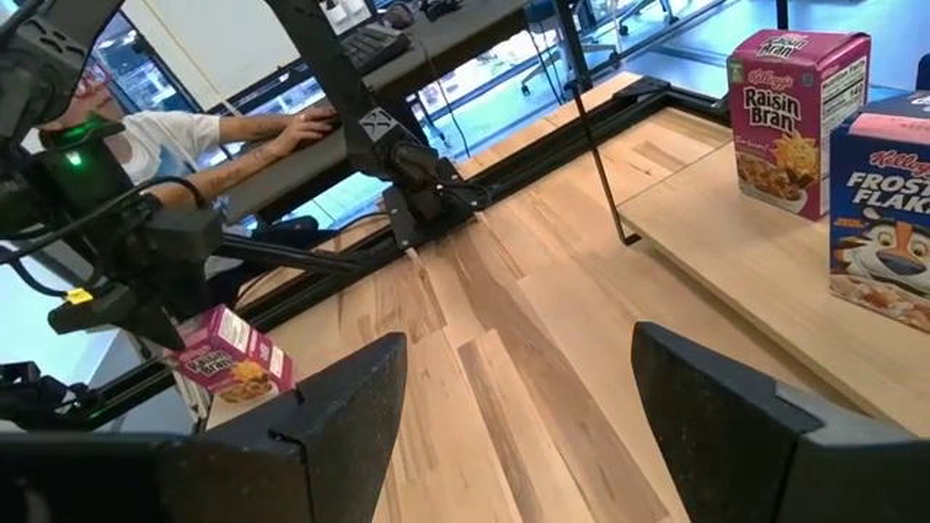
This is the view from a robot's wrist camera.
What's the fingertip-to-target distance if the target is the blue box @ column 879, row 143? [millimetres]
225
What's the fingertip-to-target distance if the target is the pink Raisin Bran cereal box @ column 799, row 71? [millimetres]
306
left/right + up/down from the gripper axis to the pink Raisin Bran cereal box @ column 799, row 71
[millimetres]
right: 197; up: 65
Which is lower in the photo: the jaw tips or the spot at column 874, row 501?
the spot at column 874, row 501
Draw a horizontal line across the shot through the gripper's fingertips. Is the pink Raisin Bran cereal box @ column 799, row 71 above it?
yes
